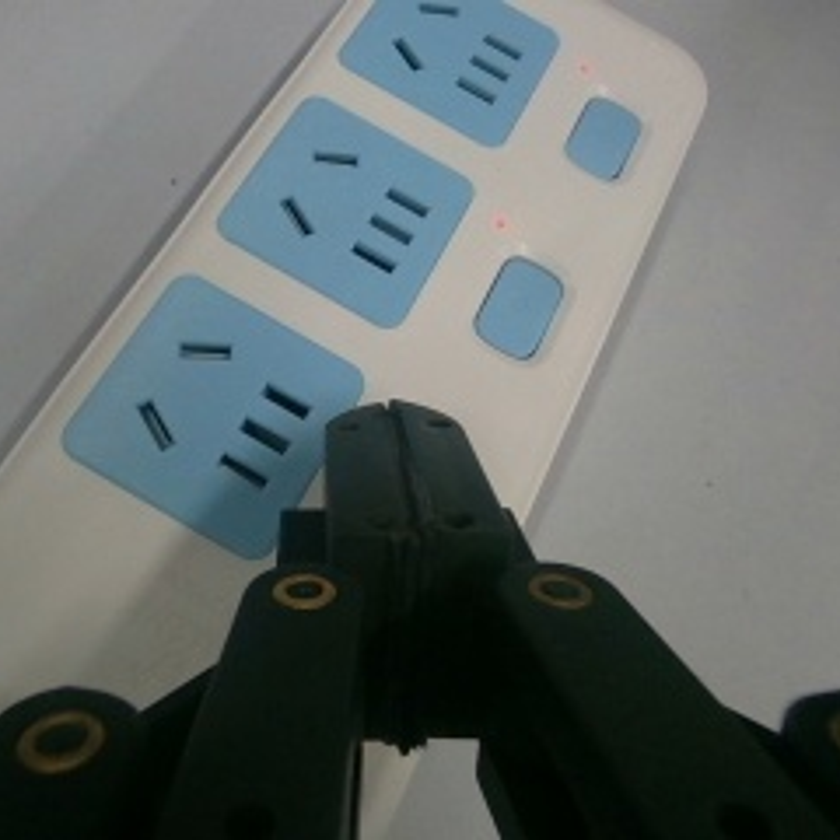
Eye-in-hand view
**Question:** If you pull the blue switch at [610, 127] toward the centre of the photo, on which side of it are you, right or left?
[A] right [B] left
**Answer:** [B] left

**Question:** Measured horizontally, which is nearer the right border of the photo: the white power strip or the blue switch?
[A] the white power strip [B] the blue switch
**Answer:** [B] the blue switch

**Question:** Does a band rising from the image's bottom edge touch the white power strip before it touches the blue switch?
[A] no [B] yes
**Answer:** [B] yes

